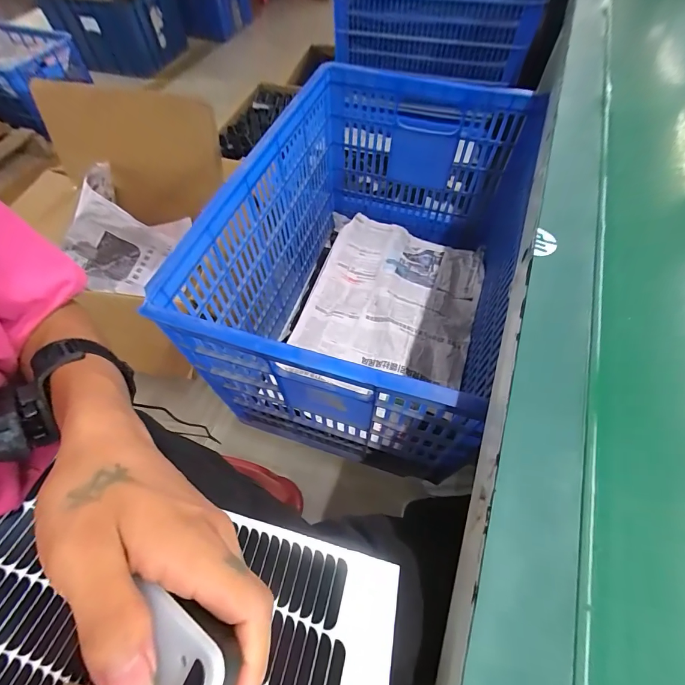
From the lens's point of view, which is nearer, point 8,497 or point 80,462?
point 80,462

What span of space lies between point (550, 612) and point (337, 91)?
87.2cm

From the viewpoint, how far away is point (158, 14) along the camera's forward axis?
1.91 meters

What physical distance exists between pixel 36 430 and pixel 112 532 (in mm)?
151

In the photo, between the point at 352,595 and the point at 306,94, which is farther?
the point at 306,94

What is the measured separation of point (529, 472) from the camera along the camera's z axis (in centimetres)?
23.7

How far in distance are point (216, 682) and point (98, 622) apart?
5.0 cm

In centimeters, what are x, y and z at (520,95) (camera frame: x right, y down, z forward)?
(31.4, -43.5, 63.9)

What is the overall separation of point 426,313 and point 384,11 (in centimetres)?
89.5

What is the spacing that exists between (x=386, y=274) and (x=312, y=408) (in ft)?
1.23

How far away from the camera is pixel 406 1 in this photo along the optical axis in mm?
908

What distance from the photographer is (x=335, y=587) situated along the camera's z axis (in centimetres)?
21.4

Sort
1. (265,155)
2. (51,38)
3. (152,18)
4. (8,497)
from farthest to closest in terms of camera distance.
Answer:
(152,18) → (51,38) → (265,155) → (8,497)

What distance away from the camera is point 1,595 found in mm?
242

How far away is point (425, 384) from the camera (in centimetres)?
36.4

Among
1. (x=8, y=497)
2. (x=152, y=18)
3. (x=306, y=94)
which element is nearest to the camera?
(x=8, y=497)

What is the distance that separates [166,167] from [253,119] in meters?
0.47

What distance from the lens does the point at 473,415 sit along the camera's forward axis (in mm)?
357

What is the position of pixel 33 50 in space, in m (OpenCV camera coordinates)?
(-1.425, -1.345, 1.656)

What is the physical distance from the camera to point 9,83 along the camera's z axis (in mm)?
1478

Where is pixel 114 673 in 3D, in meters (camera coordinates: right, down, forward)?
(-0.082, 0.120, 0.123)

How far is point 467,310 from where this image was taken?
2.518 ft

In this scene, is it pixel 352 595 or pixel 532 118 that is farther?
pixel 532 118
